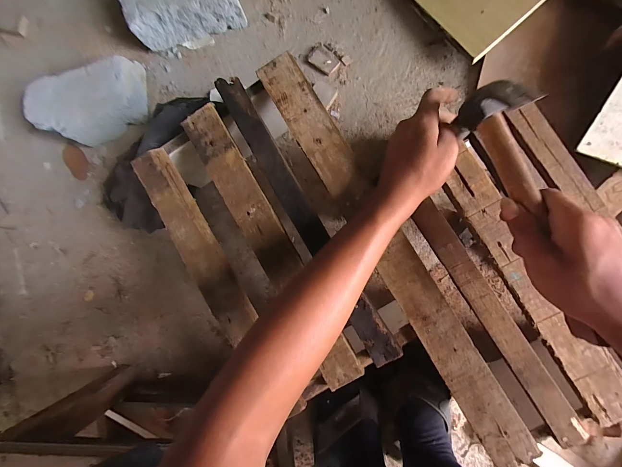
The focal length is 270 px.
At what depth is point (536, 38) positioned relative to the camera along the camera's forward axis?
45.2 centimetres

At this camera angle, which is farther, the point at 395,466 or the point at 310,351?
the point at 395,466

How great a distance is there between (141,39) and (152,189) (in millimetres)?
377

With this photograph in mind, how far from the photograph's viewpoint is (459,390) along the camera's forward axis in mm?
315

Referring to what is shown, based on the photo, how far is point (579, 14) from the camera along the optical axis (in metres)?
0.427

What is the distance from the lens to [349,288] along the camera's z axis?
0.781 feet

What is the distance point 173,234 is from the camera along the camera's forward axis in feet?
1.149

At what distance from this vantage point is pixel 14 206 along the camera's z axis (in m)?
0.607

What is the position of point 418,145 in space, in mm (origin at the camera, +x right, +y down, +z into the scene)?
(108, -88, 275)

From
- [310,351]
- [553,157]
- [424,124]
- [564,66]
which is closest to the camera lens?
[310,351]

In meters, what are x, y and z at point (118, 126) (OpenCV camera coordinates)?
(-0.387, -0.214, 0.550)

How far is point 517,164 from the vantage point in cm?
25.2

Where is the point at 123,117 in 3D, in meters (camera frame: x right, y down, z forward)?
(-0.369, -0.229, 0.542)

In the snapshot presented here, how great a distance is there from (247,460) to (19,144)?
81.4 centimetres

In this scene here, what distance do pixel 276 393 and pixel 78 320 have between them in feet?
1.908

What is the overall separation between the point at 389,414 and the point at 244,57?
68.6 cm

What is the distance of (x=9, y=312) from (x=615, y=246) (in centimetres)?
98.2

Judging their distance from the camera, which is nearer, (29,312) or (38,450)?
(38,450)

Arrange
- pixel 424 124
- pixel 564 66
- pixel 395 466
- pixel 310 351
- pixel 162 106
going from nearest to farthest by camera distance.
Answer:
pixel 310 351 < pixel 424 124 < pixel 162 106 < pixel 564 66 < pixel 395 466

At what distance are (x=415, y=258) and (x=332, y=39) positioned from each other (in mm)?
444

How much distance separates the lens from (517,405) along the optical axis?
37.0 centimetres

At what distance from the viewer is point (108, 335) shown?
0.551m

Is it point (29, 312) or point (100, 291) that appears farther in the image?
point (29, 312)
